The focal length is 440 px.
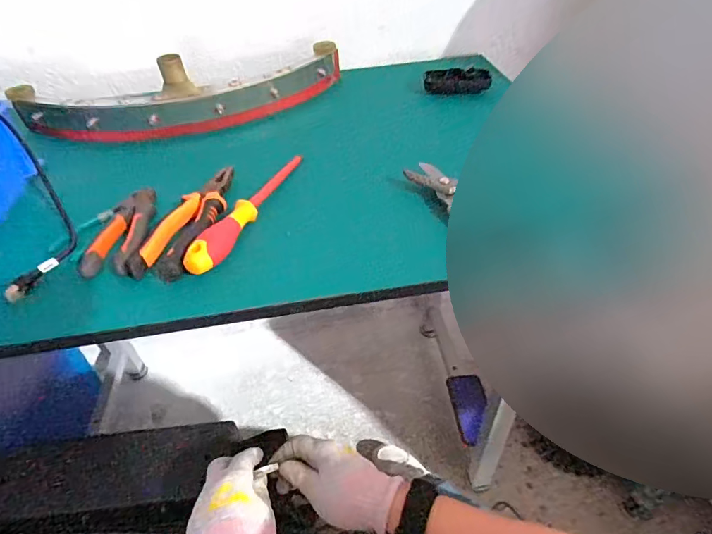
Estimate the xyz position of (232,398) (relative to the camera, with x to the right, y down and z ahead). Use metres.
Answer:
(-0.339, 0.360, 1.211)

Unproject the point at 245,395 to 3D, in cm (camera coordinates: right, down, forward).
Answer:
(-30.4, 35.4, 121.6)

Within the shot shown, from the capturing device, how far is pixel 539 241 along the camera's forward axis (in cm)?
100.3

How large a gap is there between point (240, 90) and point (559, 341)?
0.844m

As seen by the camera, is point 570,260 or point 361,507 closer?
point 361,507

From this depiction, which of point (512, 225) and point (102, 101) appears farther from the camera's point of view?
point (512, 225)

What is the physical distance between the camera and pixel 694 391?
0.831 meters

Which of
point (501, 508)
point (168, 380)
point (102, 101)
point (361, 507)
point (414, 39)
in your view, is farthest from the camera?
point (168, 380)

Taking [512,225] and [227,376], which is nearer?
[512,225]

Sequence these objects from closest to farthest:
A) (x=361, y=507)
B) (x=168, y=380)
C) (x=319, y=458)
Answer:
1. (x=361, y=507)
2. (x=319, y=458)
3. (x=168, y=380)

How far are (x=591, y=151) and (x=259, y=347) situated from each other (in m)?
0.996

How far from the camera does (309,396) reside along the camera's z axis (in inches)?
47.15

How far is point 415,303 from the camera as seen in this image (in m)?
1.371

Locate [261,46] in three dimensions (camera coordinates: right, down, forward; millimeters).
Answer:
(-186, -433, 868)

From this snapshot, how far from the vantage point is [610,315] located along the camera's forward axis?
33.78 inches

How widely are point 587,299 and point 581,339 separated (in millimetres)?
121

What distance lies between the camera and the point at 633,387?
0.947 metres

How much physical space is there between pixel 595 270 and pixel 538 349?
0.873ft

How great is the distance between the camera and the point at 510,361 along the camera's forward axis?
1.148 m

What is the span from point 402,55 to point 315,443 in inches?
29.62

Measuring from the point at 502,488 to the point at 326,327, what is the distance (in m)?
0.652

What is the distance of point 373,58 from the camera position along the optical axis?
0.879 meters

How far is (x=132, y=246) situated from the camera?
48.0cm
